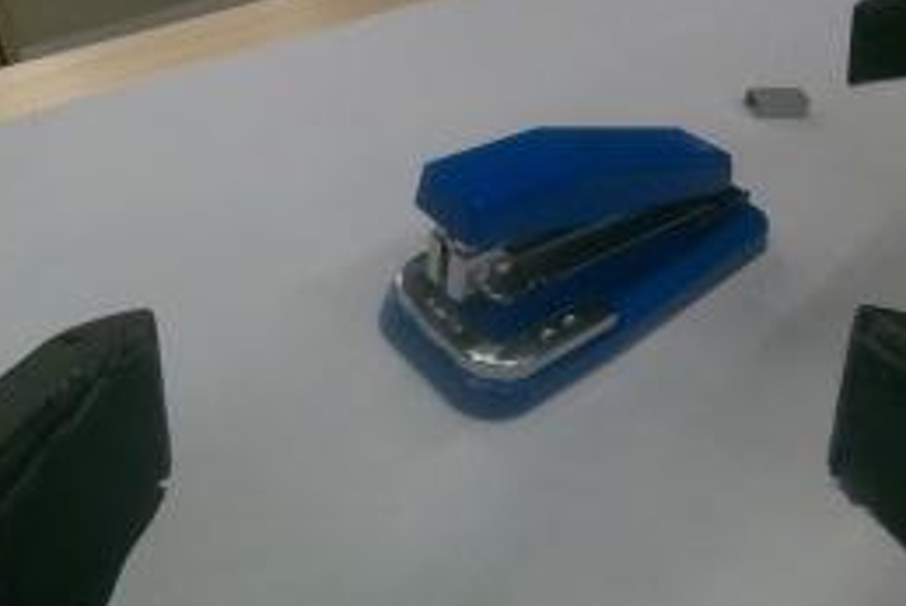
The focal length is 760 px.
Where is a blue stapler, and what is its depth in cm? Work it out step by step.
Position in the image: (596, 222)
Edge pixels: (392, 345), (698, 141)
Apparent span = √((698 - 392)² + (345 - 141)²) = 368 px
Real span ≈ 11.3 cm
Distance from the camera = focal length · real span / apparent span = 760 · 11.3 / 368 = 23.3 cm
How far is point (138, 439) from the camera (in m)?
0.08
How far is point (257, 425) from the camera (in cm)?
20.1
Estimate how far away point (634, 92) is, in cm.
34.4
